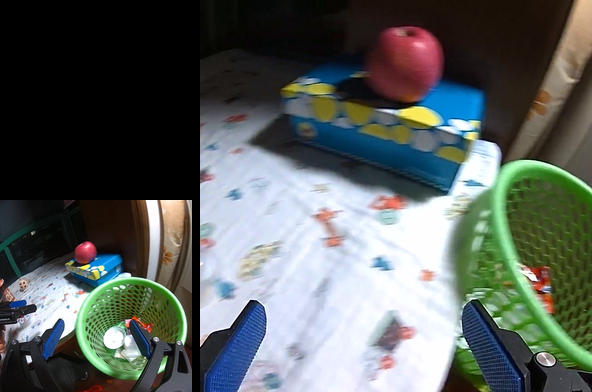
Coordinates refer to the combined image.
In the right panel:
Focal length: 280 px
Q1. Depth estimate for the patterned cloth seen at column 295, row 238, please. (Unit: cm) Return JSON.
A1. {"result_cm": 25.5}

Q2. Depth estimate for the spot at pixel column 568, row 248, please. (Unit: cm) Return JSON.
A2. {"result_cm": 38.3}

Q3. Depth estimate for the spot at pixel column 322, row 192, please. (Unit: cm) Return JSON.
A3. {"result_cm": 30.2}

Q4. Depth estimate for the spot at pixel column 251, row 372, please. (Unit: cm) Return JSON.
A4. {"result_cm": 16.1}

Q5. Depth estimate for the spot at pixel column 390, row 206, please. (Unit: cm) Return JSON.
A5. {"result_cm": 30.0}

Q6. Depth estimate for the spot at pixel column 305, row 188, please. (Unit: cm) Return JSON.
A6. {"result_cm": 30.3}

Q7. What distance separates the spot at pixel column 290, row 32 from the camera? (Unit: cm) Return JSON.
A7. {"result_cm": 56.7}

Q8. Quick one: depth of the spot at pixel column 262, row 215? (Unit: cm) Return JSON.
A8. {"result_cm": 26.6}

